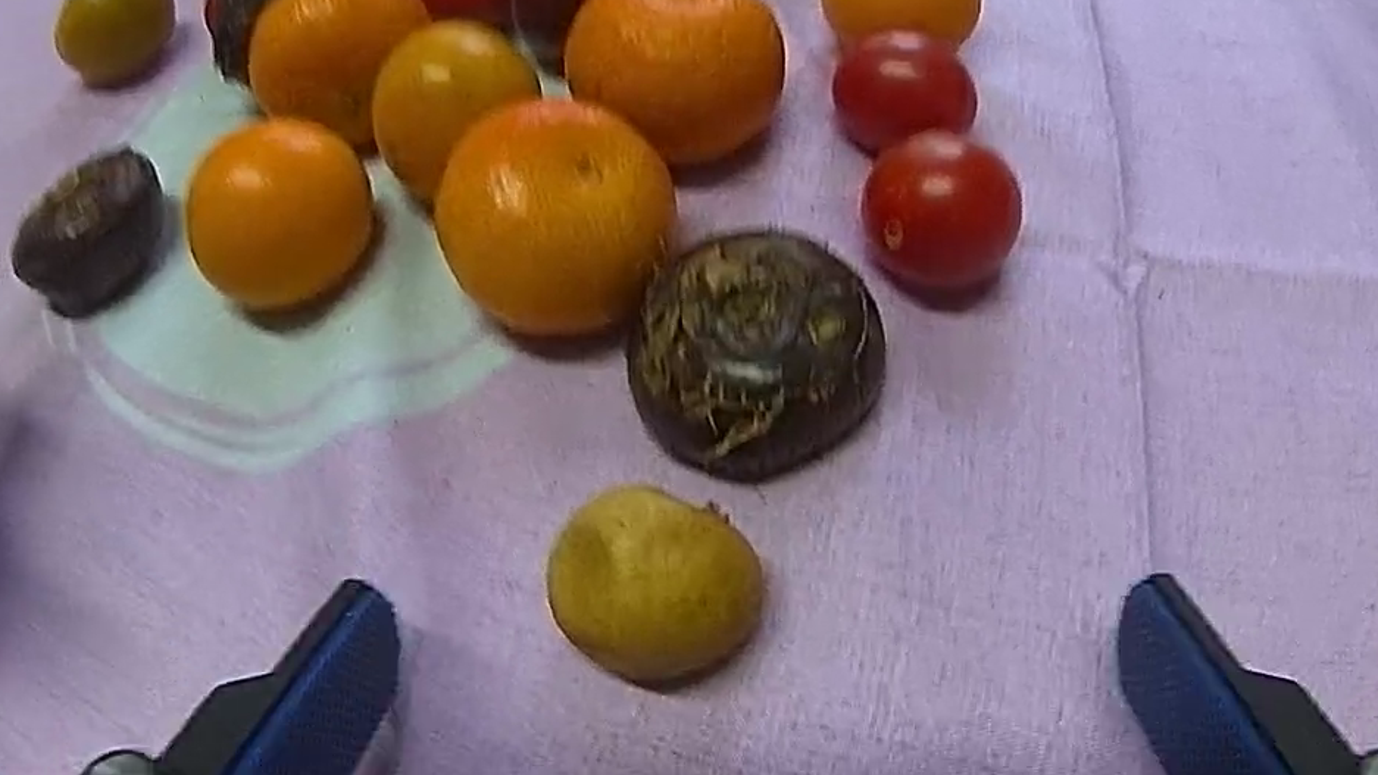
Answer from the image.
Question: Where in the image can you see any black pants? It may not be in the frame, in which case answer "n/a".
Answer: n/a

